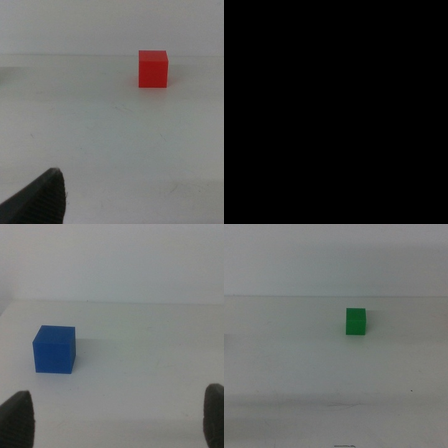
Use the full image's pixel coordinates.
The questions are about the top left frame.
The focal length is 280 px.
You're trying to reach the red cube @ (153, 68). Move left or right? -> right
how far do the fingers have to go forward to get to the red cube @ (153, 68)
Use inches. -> 14.6
